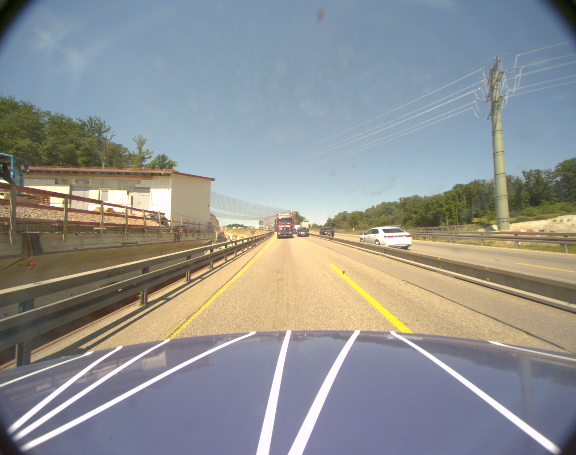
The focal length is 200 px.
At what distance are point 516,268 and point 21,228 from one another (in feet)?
56.6

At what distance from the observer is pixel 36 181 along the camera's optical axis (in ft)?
55.2

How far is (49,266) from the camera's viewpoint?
8.45 metres

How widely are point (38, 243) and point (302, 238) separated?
26331mm

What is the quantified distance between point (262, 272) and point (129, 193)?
16.5m

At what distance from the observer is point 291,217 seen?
34.9 metres

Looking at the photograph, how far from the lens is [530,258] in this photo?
8.52 meters

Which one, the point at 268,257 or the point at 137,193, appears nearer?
the point at 268,257

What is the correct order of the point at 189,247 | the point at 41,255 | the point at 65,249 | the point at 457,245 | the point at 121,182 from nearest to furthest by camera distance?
the point at 41,255
the point at 65,249
the point at 457,245
the point at 121,182
the point at 189,247

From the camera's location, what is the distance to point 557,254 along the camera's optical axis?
9.32m

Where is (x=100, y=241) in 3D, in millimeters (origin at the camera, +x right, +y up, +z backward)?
(-9150, -581, -9807)

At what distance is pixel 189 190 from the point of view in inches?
827

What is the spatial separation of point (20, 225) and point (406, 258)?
45.4 ft

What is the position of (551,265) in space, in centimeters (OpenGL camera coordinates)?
(954, -129, -736)

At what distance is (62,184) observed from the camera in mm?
17090

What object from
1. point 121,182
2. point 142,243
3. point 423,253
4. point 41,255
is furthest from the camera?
point 121,182

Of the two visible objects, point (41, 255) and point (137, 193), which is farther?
point (137, 193)

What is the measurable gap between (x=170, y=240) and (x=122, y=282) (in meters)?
14.1

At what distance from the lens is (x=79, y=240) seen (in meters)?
8.99

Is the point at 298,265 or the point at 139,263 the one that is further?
the point at 139,263

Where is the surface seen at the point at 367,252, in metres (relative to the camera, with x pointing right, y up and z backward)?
(4.59, -1.31, -11.84)

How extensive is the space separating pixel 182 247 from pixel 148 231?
6806mm

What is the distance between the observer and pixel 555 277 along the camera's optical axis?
5770mm
